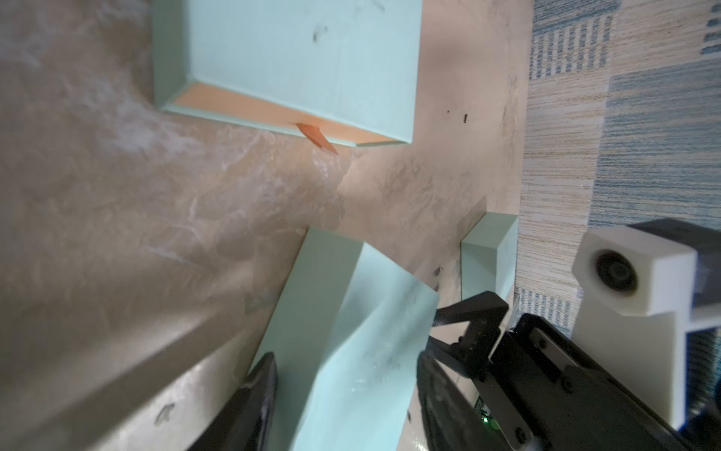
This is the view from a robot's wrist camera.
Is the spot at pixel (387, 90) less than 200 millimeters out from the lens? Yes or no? yes
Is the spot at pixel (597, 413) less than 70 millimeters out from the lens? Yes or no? no
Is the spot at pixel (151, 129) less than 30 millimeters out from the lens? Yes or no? no
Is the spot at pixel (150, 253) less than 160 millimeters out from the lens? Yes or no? yes
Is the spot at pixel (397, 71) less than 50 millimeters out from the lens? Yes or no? no
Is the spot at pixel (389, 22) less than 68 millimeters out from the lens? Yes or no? no
